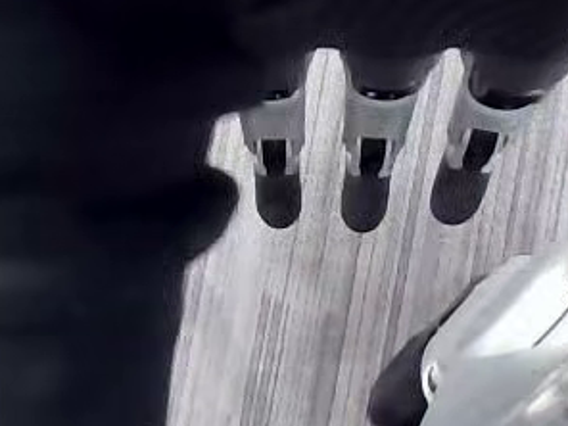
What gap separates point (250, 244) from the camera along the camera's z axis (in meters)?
0.641

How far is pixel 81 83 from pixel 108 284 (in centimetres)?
2.0

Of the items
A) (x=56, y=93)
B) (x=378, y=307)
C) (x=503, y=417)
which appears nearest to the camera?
(x=56, y=93)

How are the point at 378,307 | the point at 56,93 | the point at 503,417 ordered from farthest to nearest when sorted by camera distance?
the point at 378,307
the point at 503,417
the point at 56,93

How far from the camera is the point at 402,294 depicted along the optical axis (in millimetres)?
565

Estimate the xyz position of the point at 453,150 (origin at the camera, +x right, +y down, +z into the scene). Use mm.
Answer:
(44, -15, 158)

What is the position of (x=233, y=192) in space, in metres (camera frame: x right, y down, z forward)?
(-0.006, -0.002, 0.072)

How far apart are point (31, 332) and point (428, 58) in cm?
7.3

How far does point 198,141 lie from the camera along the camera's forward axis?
6.4 cm

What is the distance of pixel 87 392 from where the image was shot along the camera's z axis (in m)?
0.064

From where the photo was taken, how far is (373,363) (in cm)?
55.8

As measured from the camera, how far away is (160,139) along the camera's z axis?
60 mm

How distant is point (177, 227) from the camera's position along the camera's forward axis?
6.4 centimetres

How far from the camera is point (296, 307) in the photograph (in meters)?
0.605

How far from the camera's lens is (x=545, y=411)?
165mm

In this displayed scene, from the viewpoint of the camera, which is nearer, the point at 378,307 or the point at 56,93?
the point at 56,93

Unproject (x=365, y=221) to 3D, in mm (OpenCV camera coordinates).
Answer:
(29, 3, 209)

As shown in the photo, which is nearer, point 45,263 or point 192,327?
point 45,263

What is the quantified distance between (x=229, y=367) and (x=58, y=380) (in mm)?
574

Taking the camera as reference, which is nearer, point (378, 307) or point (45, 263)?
point (45, 263)

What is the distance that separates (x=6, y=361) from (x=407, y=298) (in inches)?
20.84

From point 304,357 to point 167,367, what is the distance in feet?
1.755

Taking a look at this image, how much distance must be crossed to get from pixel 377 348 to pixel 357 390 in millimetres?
47
